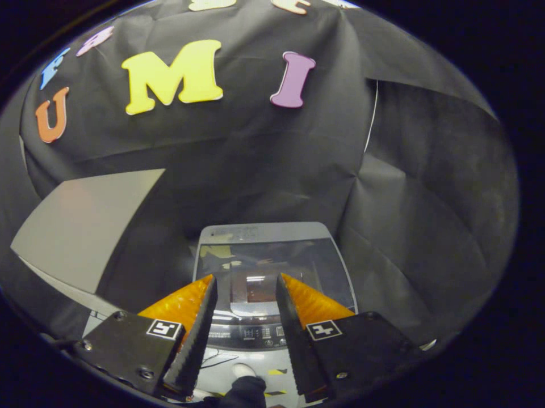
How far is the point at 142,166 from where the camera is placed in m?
0.46

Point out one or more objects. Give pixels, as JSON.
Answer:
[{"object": "washing machine", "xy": [274, 266]}, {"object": "pale flat panel", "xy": [81, 233]}]

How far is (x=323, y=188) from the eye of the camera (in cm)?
61.8

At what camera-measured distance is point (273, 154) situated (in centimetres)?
52.6

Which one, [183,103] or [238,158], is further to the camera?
[238,158]

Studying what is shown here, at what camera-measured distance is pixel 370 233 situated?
624 mm

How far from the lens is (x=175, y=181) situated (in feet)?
1.67

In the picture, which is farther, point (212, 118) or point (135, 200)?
point (212, 118)

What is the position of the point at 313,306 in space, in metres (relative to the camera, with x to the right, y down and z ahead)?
(0.028, 0.074, 0.097)

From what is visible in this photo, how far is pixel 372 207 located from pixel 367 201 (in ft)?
0.11

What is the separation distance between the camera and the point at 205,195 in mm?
554

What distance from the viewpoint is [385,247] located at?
57.9 cm

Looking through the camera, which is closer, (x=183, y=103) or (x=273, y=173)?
(x=183, y=103)

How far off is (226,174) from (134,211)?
0.35 m

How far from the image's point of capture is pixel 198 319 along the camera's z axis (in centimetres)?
7.4

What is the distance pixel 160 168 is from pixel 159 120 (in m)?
0.17

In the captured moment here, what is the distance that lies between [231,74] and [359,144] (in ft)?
1.50

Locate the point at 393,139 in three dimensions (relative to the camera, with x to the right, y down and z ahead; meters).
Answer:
(0.429, -0.256, 0.487)
